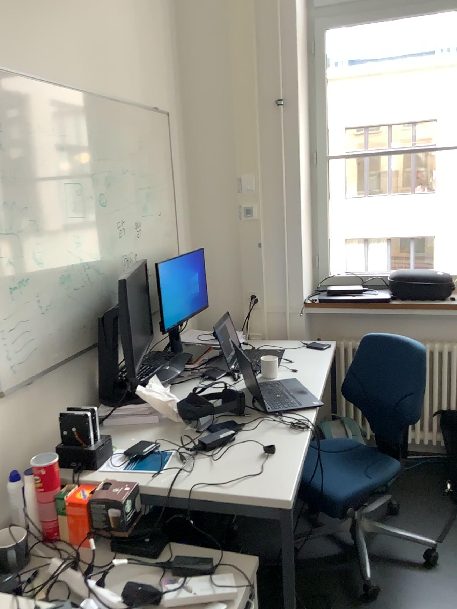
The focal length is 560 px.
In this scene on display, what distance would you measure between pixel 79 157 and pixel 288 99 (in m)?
1.38

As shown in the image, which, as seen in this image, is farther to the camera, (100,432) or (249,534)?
(249,534)

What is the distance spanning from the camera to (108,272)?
2.36 metres

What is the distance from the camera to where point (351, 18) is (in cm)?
307

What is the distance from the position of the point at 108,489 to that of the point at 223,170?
6.73 ft

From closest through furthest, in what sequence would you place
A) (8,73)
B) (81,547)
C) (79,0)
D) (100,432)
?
(81,547), (8,73), (100,432), (79,0)

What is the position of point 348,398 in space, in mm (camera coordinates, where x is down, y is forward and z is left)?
(444, 2645, -569)

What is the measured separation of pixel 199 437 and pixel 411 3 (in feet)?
8.46

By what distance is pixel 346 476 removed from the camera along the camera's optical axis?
2.29m

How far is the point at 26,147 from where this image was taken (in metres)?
1.82

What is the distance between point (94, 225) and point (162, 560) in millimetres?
1298

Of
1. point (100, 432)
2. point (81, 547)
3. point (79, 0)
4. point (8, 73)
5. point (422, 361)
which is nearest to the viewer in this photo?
point (81, 547)

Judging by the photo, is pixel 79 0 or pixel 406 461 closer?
pixel 79 0

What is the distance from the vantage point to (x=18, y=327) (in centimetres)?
181

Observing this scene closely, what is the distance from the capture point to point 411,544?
2.39 metres

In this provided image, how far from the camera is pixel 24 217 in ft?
5.95

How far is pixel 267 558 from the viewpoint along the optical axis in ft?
8.17

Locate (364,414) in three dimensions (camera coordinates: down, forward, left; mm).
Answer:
(513, 2618, -636)

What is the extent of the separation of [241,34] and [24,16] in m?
1.47

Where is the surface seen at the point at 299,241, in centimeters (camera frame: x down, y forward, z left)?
(-36, 313, -40)

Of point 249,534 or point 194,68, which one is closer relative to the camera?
point 249,534

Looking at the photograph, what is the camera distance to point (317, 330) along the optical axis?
3330 millimetres

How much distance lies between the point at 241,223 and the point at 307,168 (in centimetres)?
50
